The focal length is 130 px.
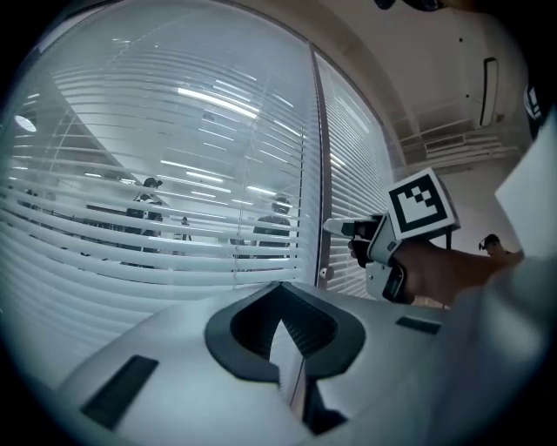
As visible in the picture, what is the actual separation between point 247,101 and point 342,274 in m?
0.49

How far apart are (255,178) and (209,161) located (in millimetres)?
84

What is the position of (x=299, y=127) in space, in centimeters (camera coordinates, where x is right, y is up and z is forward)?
(5.2, 24.0, 28.9)

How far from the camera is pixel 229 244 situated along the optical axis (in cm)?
19.9

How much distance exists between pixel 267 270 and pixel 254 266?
0.100 feet

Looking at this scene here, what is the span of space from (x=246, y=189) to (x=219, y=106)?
0.17 m

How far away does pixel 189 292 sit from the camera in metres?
0.16

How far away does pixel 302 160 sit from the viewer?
287mm

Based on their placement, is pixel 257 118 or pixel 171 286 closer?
pixel 171 286

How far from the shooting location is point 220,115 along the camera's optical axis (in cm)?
18.9

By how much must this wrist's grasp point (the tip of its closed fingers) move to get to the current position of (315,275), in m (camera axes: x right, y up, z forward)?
(0.070, -0.063, 0.158)

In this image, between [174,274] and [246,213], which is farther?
[246,213]

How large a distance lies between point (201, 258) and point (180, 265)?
3.2 centimetres

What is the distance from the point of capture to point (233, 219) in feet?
0.67

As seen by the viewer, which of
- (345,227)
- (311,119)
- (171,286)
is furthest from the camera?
(311,119)

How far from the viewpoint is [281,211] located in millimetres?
256

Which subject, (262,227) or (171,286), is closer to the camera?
(171,286)

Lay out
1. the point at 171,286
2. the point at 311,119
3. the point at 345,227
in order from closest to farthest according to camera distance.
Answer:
the point at 171,286, the point at 345,227, the point at 311,119

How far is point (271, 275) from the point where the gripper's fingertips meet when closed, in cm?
13.3

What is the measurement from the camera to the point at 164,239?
14.7 centimetres

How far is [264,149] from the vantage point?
0.24 m

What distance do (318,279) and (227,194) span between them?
247mm

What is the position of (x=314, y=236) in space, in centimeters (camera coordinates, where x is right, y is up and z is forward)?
(7.6, -3.1, 27.7)

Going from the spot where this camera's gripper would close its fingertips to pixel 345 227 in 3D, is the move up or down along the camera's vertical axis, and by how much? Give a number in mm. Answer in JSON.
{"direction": "up", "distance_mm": 44}

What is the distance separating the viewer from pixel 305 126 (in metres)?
0.30

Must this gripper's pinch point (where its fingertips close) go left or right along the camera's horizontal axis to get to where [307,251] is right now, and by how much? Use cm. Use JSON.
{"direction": "right", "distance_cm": 5.3}

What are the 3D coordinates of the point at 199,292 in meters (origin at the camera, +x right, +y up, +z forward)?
(-0.119, -0.105, 0.165)
